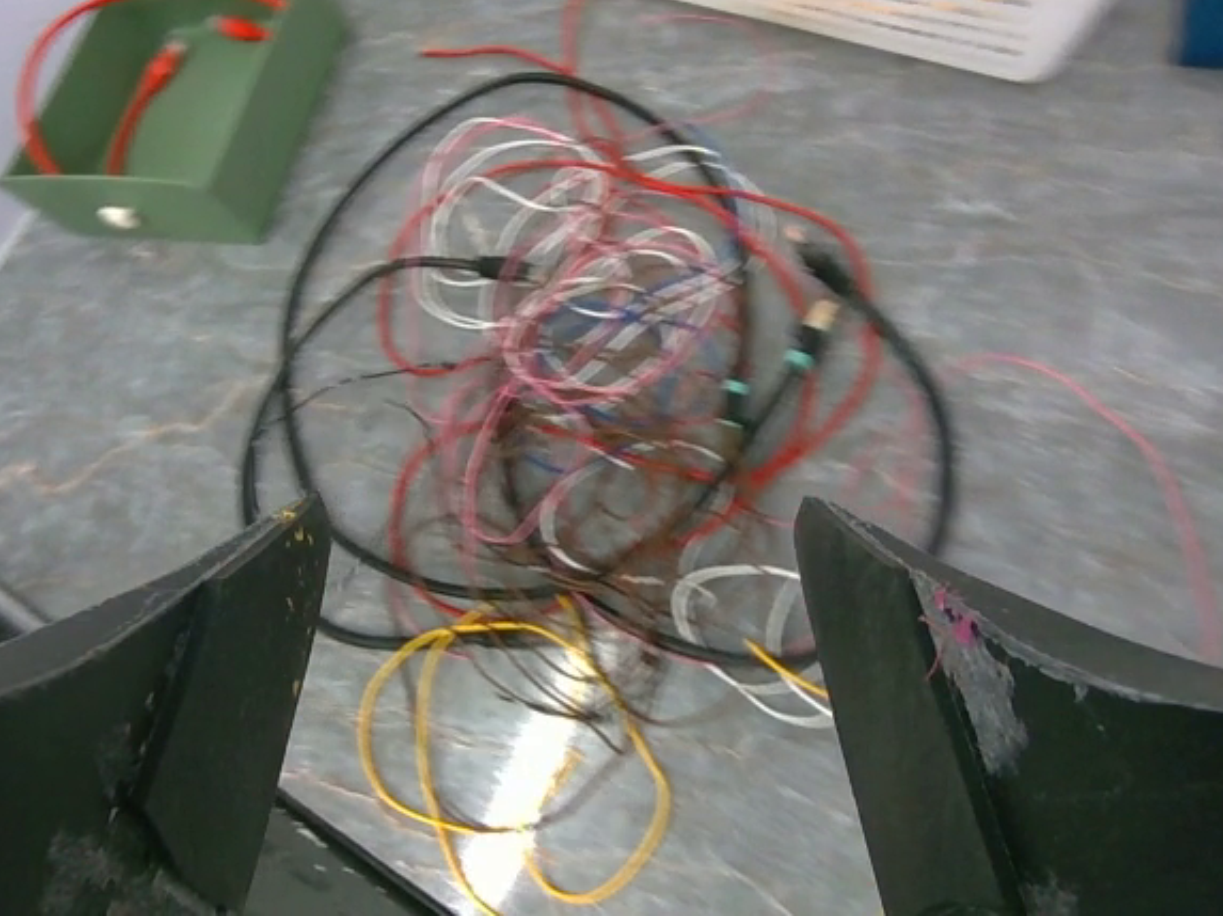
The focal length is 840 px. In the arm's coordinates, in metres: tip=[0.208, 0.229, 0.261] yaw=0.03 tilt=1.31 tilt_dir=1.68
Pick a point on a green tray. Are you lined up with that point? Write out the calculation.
Green tray: pixel (227, 188)
Spot straight below the gripper: (739, 680)
Error right in the image ≈ -0.276 m
Error up in the image ≈ 0.294 m
Image right, in the arm's axes = (cos(yaw), sin(yaw)) = (cos(0.03), sin(0.03)) = (1.000, 0.030)
Image up, in the arm's axes = (-sin(yaw), cos(yaw)) = (-0.030, 1.000)
Move = error right · image right + error up · image up = -0.276 · (1.000, 0.030) + 0.294 · (-0.030, 1.000) = (-0.285, 0.286) m
Target = tip + move = (0.208, 0.229) + (-0.285, 0.286) = (-0.077, 0.515) m
Distance to move = √((-0.285)² + 0.286²) = 0.404 m
Lined up (within 0.02 m)? 0.404 ≥ 0.02, so no
